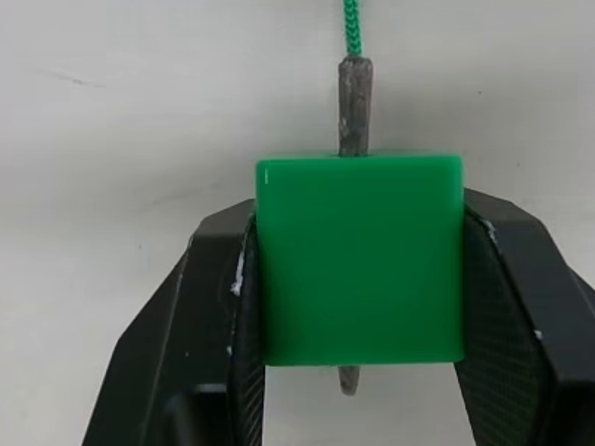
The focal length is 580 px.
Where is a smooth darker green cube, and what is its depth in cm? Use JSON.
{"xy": [360, 255], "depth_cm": 8.0}
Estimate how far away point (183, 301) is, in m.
0.066
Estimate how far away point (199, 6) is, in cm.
10.3
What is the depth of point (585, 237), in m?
0.103
